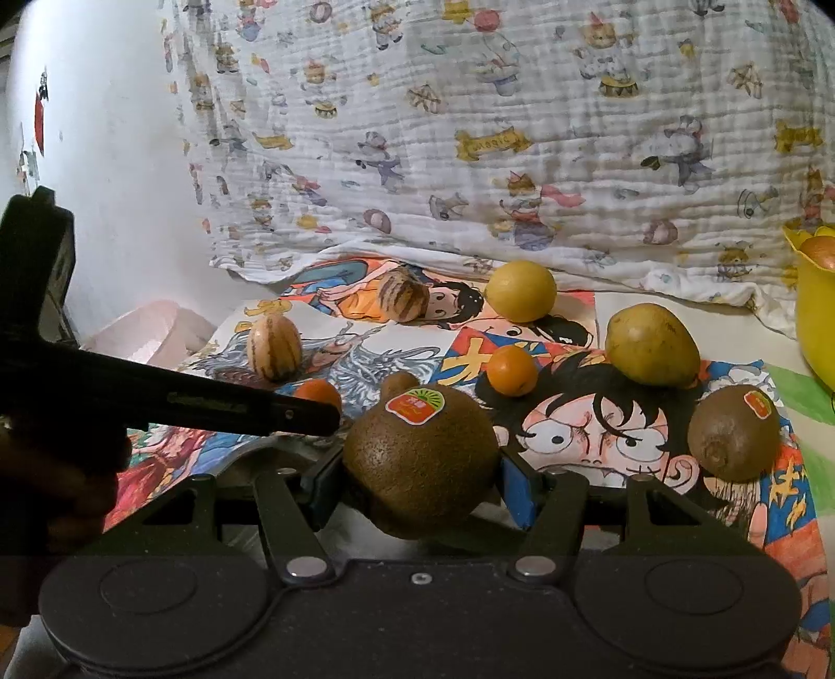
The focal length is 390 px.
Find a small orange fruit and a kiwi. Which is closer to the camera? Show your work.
Small orange fruit: pixel (511, 369), depth: about 24.9 cm
Kiwi: pixel (735, 428), depth: about 14.9 cm
Depths: 14.9 < 24.9
Closer: kiwi
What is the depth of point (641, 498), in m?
0.074
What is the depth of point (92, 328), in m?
1.661
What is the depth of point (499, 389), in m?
0.256
